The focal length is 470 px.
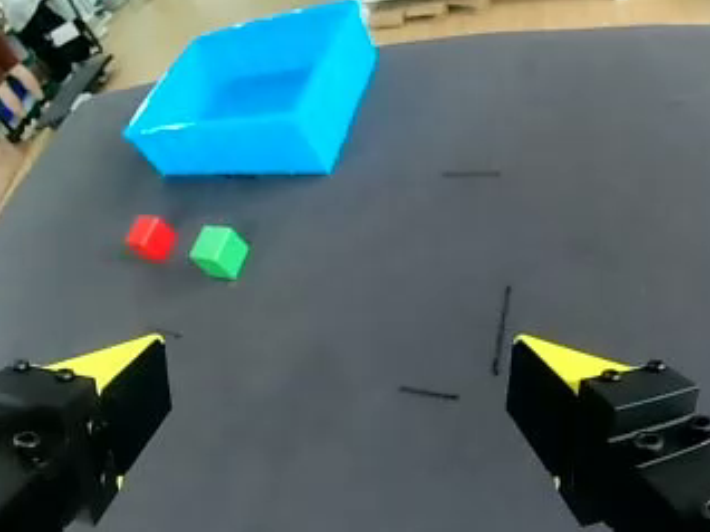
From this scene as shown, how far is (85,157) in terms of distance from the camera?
610 millimetres

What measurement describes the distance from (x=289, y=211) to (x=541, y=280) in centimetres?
21.3

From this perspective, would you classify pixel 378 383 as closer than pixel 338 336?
Yes

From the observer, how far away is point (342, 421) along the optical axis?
28.0 centimetres

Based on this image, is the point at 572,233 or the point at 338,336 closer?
the point at 572,233

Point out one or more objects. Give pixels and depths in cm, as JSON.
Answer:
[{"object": "red cube", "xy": [150, 238], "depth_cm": 40.6}]

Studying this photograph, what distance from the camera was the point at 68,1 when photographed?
3040mm

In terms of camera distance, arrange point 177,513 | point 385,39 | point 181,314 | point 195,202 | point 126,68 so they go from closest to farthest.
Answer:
1. point 177,513
2. point 181,314
3. point 195,202
4. point 385,39
5. point 126,68

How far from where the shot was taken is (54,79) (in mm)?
3107

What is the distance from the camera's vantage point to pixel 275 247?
377 mm

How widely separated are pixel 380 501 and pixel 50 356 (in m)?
0.364

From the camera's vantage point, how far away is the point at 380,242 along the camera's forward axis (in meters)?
0.340

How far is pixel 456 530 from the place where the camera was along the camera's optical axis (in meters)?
0.221

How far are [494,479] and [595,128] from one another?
25.6 centimetres

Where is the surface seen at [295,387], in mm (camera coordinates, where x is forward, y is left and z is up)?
(305, 38, -81)

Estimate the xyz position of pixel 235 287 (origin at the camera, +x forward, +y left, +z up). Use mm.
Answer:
(371, 95, -19)

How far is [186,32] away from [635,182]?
9.687ft

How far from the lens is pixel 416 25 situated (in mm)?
1728
